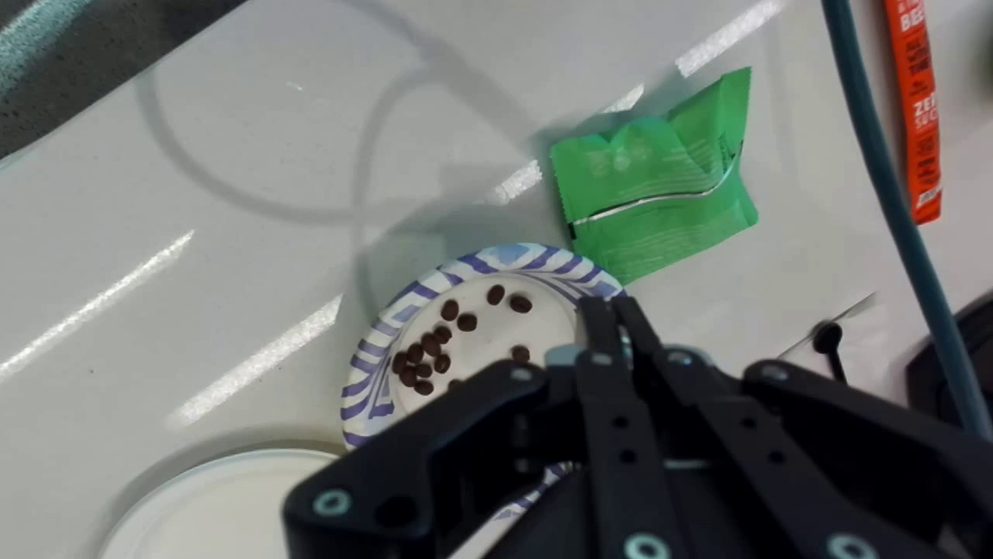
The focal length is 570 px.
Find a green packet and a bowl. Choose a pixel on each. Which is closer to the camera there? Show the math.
Green packet: pixel (659, 179), depth ≈ 26.2 cm
Bowl: pixel (381, 333), depth ≈ 23.6 cm
Comparison: 23.6 < 26.2
Answer: bowl
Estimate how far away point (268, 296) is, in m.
0.25
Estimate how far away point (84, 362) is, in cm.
24.1
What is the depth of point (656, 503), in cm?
7.6
